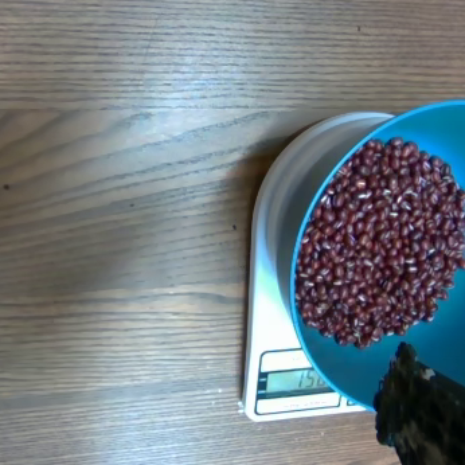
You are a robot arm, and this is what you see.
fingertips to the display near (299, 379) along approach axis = 16.5 cm
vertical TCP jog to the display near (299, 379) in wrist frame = down by 16.9 cm
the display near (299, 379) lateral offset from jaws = right by 8.5 cm
